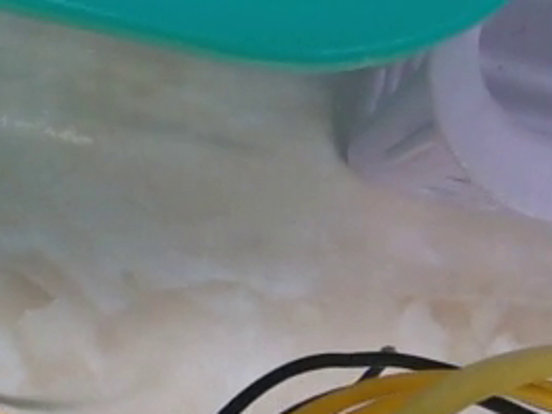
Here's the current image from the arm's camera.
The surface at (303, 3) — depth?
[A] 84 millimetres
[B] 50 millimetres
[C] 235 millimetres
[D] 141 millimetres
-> A
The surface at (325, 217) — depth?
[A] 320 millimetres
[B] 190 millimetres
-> B
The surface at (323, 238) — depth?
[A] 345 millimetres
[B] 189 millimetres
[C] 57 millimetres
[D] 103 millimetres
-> B
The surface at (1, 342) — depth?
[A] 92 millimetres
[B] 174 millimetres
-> B
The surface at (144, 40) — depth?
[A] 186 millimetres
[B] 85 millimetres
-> B
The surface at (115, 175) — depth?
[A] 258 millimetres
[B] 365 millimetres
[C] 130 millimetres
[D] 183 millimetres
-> D
